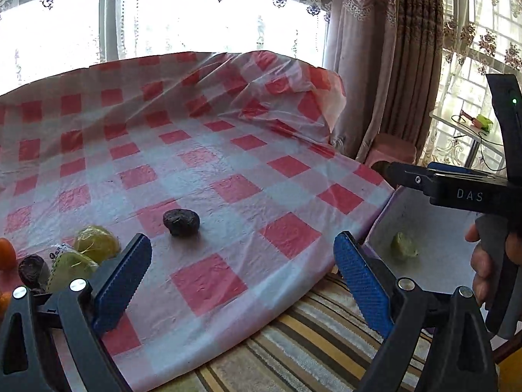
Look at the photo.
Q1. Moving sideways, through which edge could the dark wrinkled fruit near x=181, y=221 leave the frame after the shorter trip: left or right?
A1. left

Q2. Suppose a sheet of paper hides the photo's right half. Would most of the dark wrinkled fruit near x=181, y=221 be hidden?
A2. no

